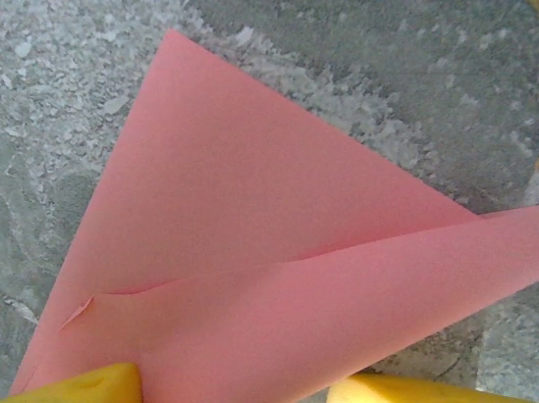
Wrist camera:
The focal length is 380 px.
<question>How far are the pincers' tips from the pink paper @ x=252, y=254, in centimetres?</question>
<answer>3.5 cm.</answer>
